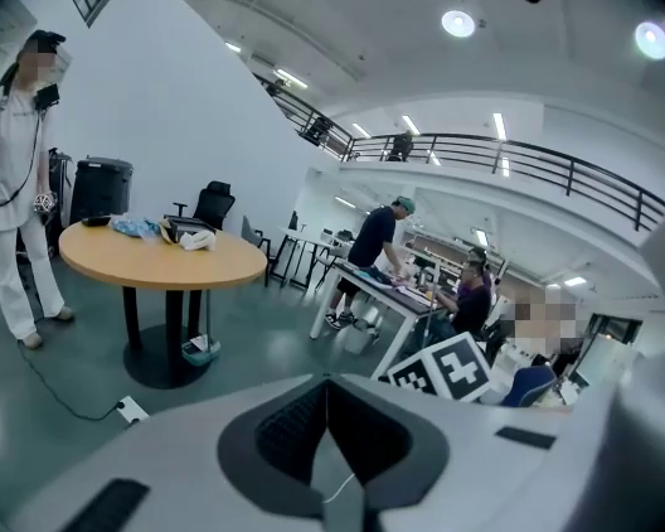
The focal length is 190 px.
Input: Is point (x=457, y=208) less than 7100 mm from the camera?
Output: yes
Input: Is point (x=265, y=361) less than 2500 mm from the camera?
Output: yes
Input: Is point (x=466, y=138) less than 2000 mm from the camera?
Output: no
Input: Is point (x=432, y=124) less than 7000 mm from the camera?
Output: yes
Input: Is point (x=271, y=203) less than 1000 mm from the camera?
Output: no
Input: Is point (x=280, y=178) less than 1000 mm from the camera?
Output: no
